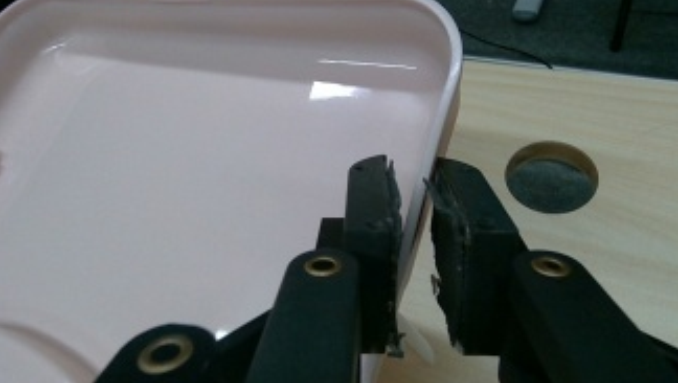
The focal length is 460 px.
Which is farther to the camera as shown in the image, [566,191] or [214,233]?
[566,191]

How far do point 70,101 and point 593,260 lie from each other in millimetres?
272

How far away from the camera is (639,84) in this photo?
0.262 meters

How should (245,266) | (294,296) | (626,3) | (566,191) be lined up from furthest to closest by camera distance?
(626,3)
(566,191)
(245,266)
(294,296)

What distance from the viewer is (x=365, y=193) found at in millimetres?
89

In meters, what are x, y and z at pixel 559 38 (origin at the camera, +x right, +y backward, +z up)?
(0.577, -1.126, 0.399)

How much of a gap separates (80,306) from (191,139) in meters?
0.077

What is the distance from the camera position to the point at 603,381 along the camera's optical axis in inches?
1.87

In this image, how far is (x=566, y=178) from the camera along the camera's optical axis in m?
0.255

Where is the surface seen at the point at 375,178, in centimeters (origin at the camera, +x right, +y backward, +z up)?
(0.8, -9.5, 0.3)

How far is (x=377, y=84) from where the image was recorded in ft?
0.577

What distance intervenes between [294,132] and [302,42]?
3.8 cm

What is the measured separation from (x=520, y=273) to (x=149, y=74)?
209 mm

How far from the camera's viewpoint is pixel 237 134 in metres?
0.193

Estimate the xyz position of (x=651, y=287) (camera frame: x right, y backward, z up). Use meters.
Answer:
(0.146, -0.203, -0.045)

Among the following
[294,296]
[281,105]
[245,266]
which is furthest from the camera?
[281,105]

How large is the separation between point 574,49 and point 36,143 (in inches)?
46.97

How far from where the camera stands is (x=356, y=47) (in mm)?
176

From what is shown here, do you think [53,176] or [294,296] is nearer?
[294,296]

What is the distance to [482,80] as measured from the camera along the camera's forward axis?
30.2 cm

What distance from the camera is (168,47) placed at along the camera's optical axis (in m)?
0.218

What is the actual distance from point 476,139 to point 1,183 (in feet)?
0.825
